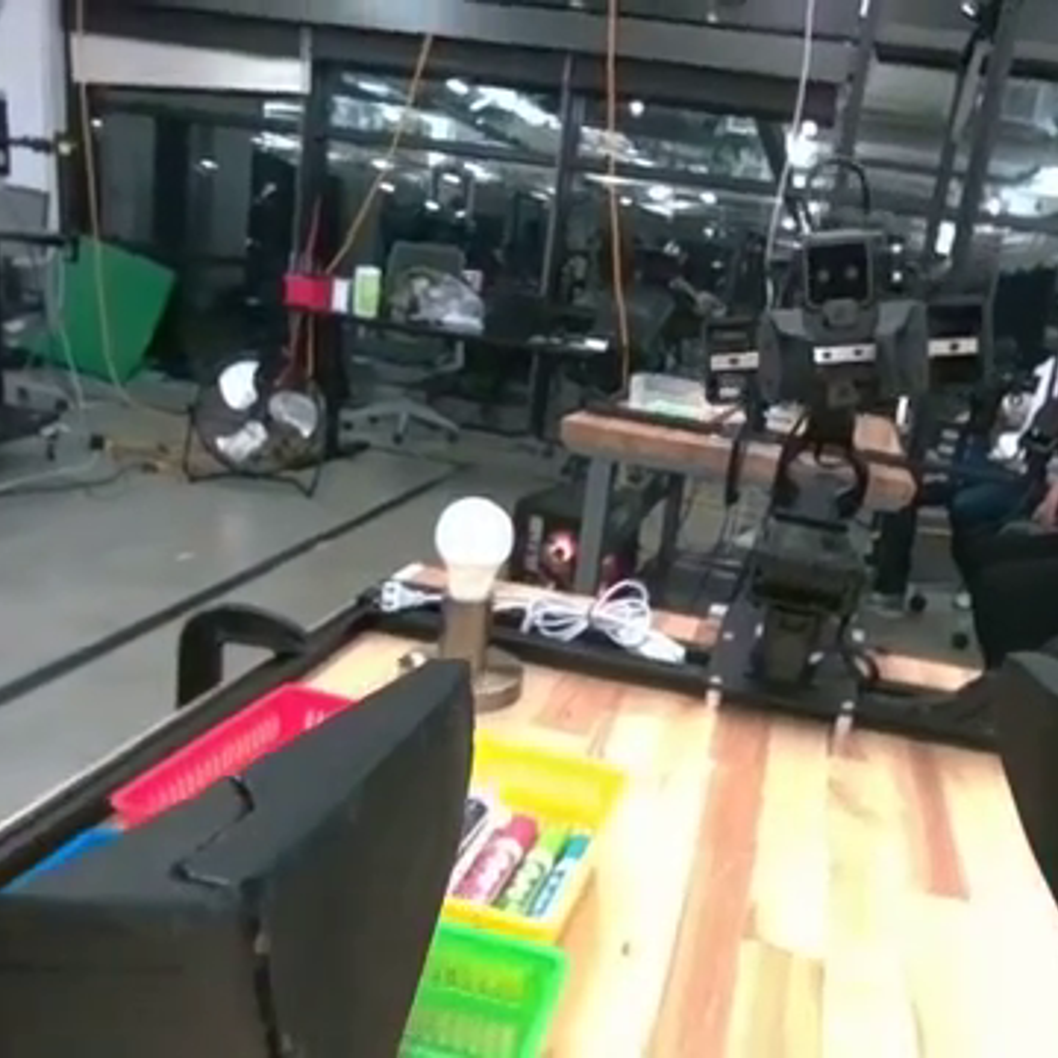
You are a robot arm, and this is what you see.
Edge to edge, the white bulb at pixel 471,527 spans 0.055 m.
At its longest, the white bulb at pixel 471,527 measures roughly 0.079 m.
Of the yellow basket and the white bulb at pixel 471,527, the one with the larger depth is the white bulb.
